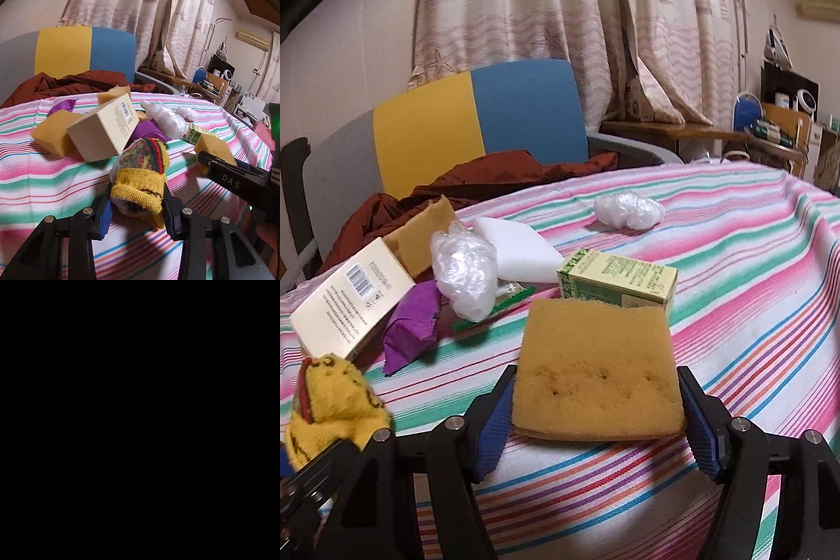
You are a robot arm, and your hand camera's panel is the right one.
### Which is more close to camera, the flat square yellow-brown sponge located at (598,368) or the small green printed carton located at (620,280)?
I'd say the flat square yellow-brown sponge.

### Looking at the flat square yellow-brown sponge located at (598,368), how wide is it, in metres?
I'd estimate 0.063 m.

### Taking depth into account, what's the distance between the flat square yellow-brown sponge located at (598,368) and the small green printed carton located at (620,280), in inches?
Straight line: 2.6 in.

